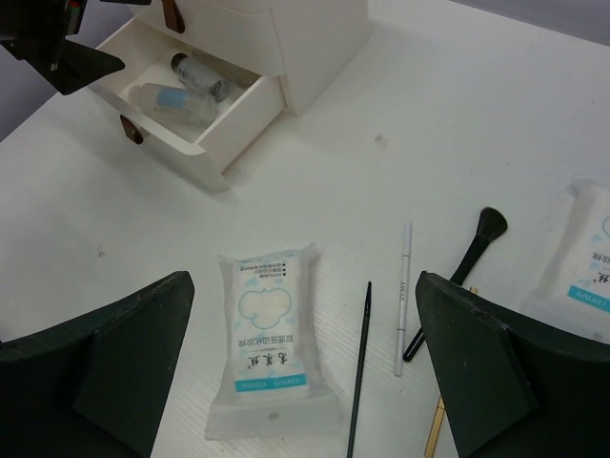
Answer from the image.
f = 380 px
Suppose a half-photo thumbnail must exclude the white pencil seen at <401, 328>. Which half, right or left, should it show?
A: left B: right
A
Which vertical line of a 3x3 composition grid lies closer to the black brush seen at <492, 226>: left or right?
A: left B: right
B
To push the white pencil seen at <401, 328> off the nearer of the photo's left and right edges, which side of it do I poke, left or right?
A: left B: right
A
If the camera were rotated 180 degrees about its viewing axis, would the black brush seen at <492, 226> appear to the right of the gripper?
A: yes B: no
B
